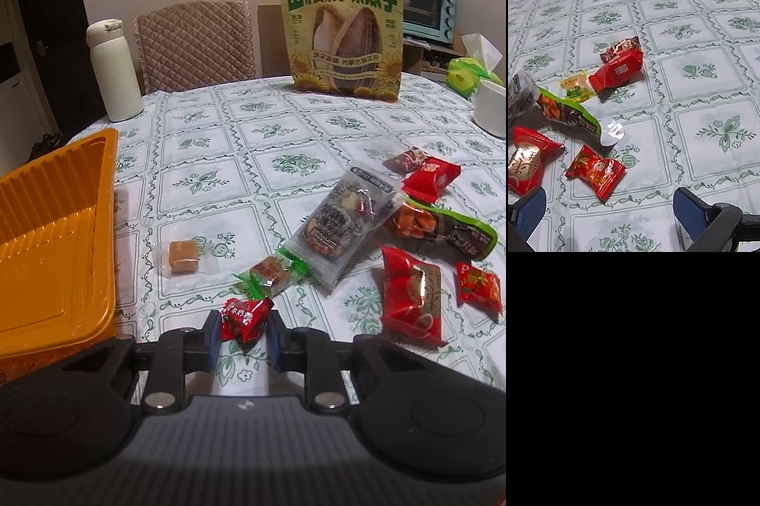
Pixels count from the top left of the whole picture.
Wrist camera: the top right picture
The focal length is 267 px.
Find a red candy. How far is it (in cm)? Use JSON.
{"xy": [597, 172], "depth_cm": 21.1}
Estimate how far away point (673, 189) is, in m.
0.20
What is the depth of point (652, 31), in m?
0.35
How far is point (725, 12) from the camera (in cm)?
34.5
